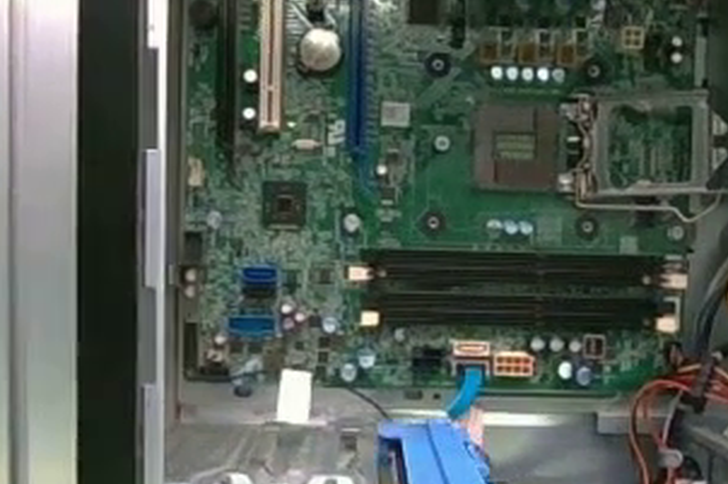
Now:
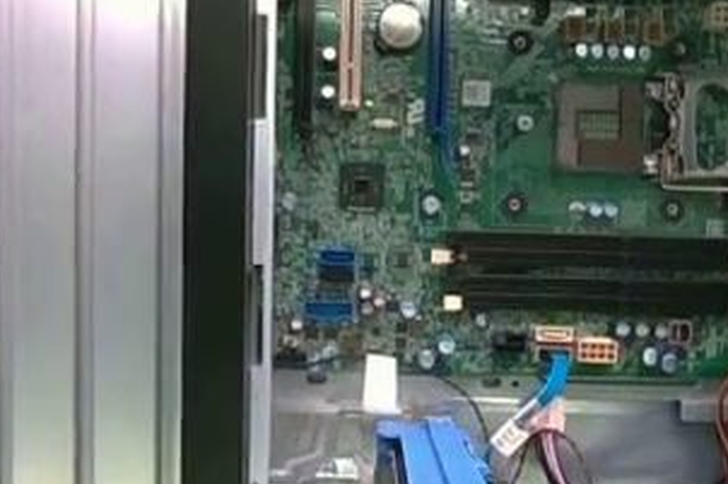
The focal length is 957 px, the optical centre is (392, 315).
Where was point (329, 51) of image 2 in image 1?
[250, 74]
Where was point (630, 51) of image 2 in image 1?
[544, 73]
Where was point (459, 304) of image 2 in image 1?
[376, 320]
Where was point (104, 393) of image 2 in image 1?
[37, 406]
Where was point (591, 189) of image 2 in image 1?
[508, 207]
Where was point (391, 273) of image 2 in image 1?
[313, 289]
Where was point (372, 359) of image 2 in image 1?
[286, 374]
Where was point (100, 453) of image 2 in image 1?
[33, 464]
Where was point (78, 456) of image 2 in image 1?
[12, 467]
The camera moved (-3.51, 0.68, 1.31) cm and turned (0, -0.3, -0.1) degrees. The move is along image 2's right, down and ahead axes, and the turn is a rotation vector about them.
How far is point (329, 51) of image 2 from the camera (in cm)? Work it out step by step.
Match in image 1: (250, 74)
Lens distortion: small
Corrected for the turn = (250, 74) rotated by (0, 0.3, 0.1) degrees = (256, 74)
Shift in x = 256 - 329 = -73 px
Pixels from centre = 256 - 392 = -136 px
Depth = (focal length × move right - pixels from centre × move ahead) / shift = (957 × (-3.51) - (-136) × 1.31) / (-73) = (-3359.07 - (-178.16)) / (-73) = -3180.91 / (-73) = 43.6 cm
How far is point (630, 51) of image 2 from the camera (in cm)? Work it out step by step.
Match in image 1: (544, 73)
Lens distortion: small
Corrected for the turn = (544, 73) rotated by (0, 0.3, 0.1) degrees = (550, 73)
Shift in x = 550 - 630 = -80 px
Pixels from centre = 550 - 392 = 158 px
Depth = (focal length × move right - pixels from centre × move ahead) / shift = (957 × (-3.51) - 158 × 1.31) / (-80) = (-3359.07 - 206.98) / (-80) = -3566.05 / (-80) = 44.6 cm
